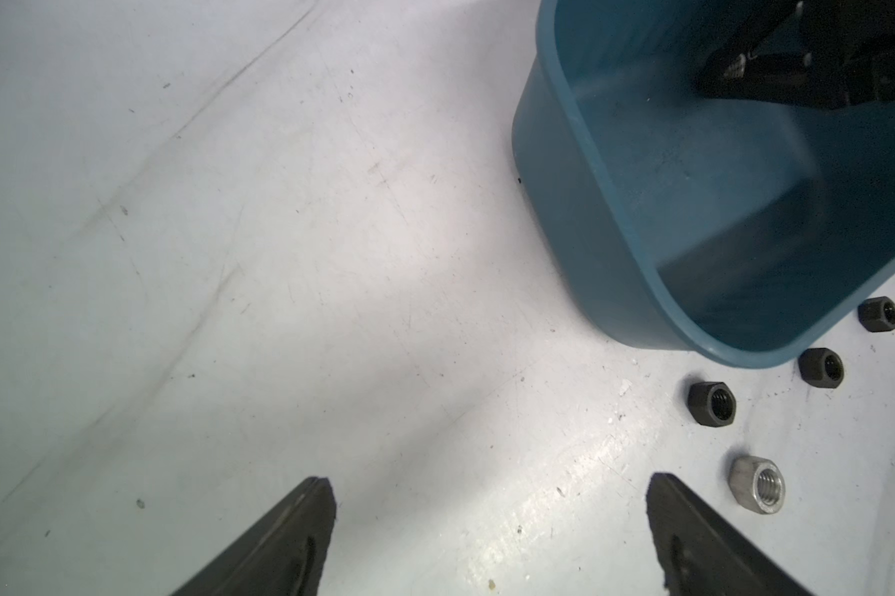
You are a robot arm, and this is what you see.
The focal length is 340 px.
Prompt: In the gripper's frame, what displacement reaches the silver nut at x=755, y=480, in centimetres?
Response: right: 14.8 cm, down: 7.3 cm, forward: 5.5 cm

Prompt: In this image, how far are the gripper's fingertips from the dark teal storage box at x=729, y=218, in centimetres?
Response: 22.2 cm

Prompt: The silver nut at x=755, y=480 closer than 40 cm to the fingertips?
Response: yep

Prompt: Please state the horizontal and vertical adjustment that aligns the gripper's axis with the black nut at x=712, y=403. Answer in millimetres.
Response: right: 132 mm, down: 47 mm

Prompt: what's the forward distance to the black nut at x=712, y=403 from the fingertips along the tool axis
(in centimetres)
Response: 8.0 cm

